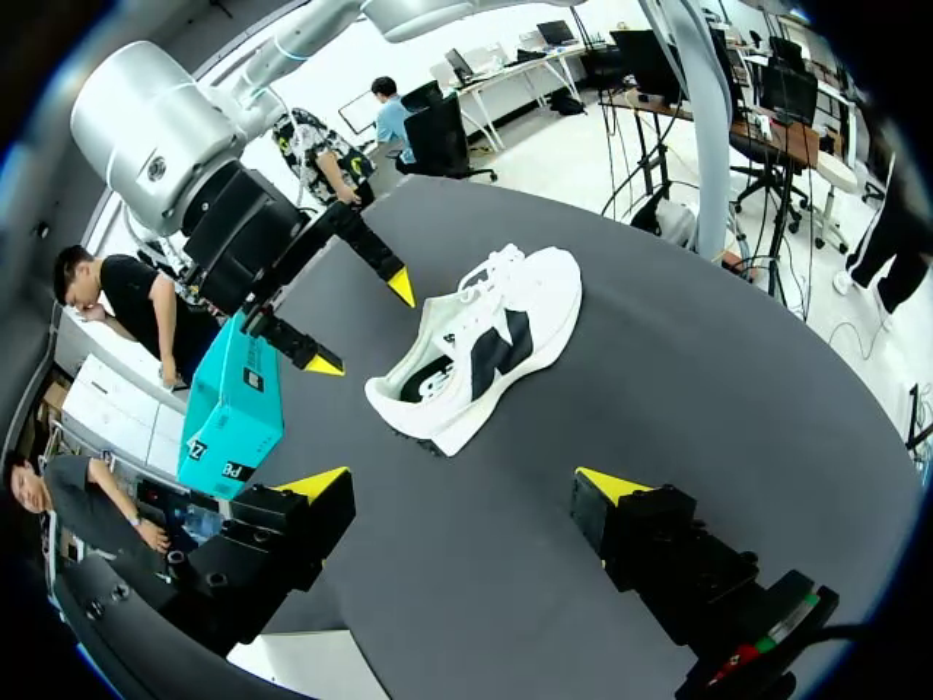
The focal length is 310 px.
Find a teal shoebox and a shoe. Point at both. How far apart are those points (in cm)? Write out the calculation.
Teal shoebox: pixel (235, 423), depth ≈ 45.1 cm
Shoe: pixel (506, 324), depth ≈ 31.2 cm
Gap across the image ≈ 49.6 cm
Depth gap = 45.1 - 31.2 = 13.9 cm
Distance = √(gap across the image² + depth gap²) = √(49.6² + 13.9²) = 51.5 cm
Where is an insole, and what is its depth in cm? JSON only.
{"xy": [429, 379], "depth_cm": 34.6}
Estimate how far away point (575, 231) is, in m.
0.432
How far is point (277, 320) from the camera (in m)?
0.223
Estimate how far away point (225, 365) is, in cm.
49.2
